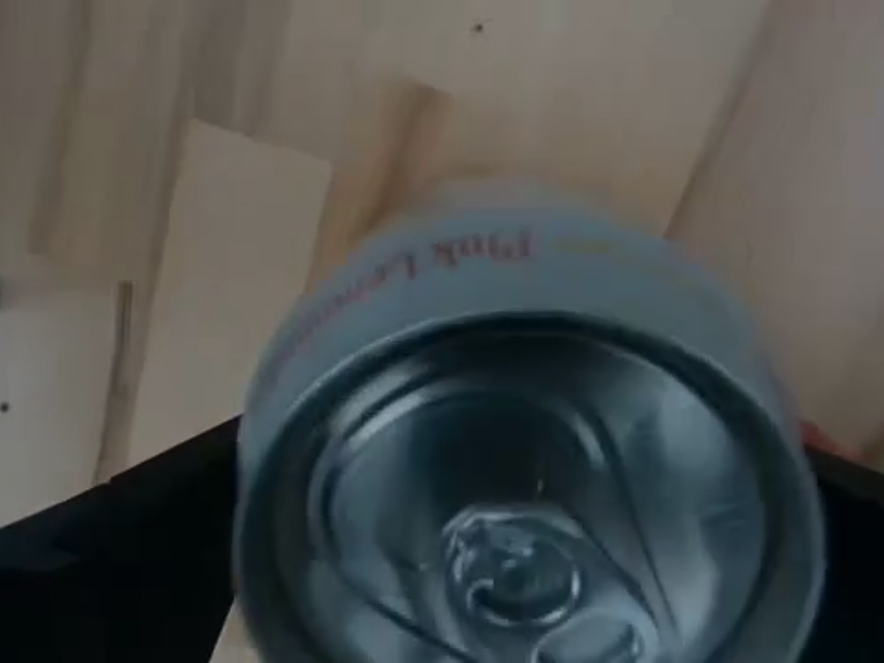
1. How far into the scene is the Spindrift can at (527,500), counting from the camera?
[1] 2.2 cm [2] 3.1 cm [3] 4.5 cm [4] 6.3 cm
4
